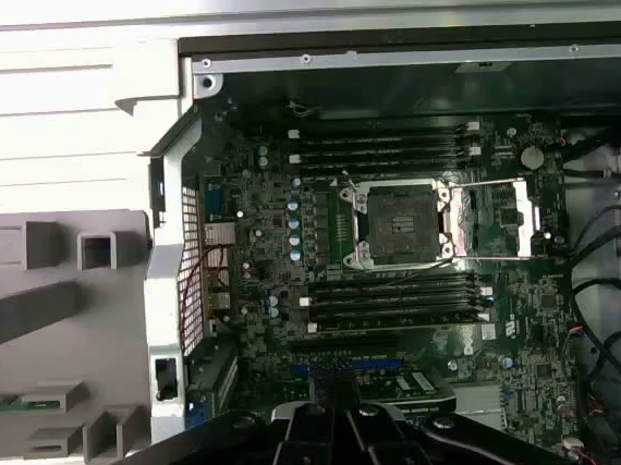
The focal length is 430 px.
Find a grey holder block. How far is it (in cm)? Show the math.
Location: (113, 251)
Edges: (78, 251), (141, 249)
Apparent size = sqrt((141 - 78)^2 + (251 - 249)^2) = 63 px
Physical size ≈ 5.3 cm
Distance = focal length * physical size / apparent size = 430 * 5.3 / 63 = 36.2 cm
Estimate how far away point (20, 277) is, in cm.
37.0
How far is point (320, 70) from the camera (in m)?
0.219
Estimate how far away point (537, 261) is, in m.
0.367
